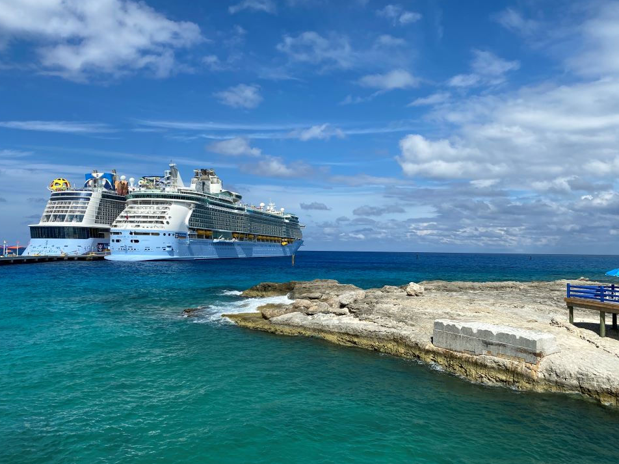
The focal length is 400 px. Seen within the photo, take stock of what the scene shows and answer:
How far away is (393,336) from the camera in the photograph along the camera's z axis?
63.5 feet

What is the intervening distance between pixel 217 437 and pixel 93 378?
7104 mm

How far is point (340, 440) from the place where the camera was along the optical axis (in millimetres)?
10888

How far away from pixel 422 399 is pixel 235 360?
8.18m

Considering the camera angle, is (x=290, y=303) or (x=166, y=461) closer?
(x=166, y=461)

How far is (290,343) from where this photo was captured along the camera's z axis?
2072cm

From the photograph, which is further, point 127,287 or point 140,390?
point 127,287

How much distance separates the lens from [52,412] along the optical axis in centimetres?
1226

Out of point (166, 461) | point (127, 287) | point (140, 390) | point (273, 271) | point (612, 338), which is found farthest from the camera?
point (273, 271)

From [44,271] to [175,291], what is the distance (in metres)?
36.6

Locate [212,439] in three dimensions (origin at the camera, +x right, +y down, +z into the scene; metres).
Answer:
(-2.63, 5.64, 10.86)

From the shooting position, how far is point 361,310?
23498 millimetres

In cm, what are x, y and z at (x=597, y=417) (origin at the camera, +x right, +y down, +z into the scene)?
(863, 557, 1215)

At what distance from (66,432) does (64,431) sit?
0.10 m

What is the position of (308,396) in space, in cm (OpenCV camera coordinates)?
(-3, 566, 1377)

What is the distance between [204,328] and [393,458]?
1623cm

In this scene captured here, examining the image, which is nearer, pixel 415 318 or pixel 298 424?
pixel 298 424

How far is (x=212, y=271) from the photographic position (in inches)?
2720

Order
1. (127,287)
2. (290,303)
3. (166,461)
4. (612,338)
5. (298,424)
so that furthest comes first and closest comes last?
(127,287) → (290,303) → (612,338) → (298,424) → (166,461)

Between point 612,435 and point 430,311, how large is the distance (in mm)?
11208

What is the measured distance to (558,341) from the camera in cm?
1637

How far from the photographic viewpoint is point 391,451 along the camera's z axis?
1036 cm

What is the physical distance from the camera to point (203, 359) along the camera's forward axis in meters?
17.9
